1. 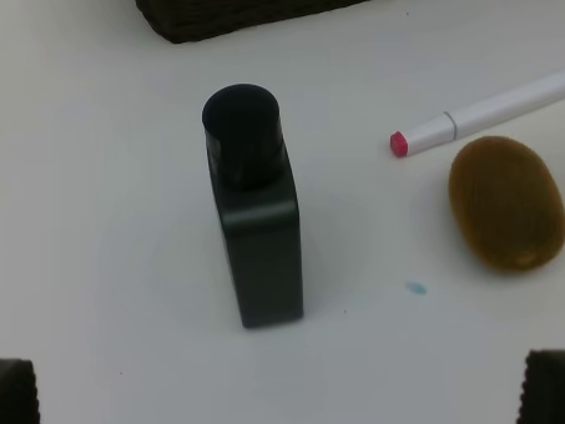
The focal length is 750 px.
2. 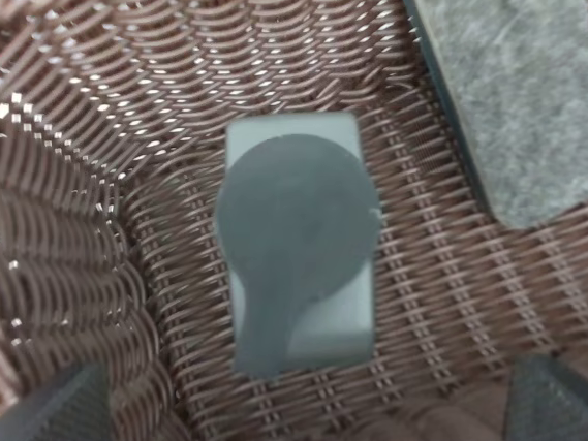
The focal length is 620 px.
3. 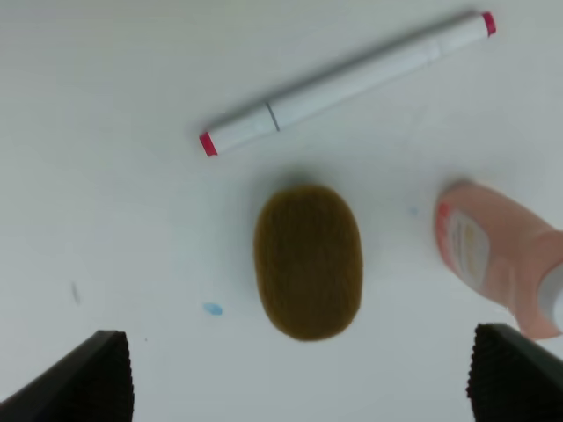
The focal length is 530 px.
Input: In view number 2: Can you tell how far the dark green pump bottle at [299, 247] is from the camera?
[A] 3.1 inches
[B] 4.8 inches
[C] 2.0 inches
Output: [B] 4.8 inches
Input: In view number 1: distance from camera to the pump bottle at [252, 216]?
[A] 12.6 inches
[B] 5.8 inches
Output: [A] 12.6 inches
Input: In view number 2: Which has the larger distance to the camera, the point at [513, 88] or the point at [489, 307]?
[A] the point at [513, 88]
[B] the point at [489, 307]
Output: [B] the point at [489, 307]
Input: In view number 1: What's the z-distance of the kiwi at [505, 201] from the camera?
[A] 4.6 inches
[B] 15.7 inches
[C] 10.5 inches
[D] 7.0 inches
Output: [B] 15.7 inches
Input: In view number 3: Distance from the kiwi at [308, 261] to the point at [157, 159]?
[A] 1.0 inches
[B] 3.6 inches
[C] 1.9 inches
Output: [B] 3.6 inches
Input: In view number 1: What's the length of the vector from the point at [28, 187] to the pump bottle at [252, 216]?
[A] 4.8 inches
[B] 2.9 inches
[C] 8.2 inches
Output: [C] 8.2 inches
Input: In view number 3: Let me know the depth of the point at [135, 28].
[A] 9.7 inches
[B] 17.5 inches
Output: [A] 9.7 inches
